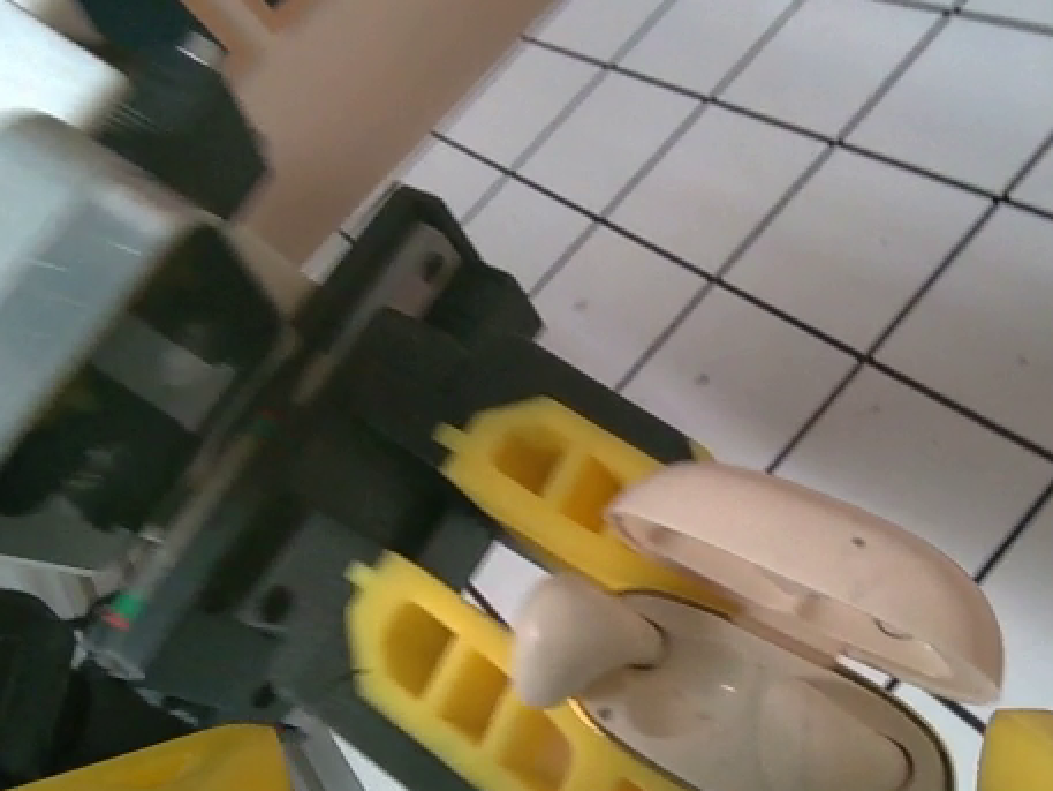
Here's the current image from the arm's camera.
If a flashlight at the case lid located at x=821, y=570 were aimed straight at the earbud located at x=579, y=633, which way across the photo would its beam point, right or left? Left.
To make the case lid bump the earbud located at x=579, y=633 by a sideways shove, should the shove go leftward or rightward, as the camera sees it? Leftward.
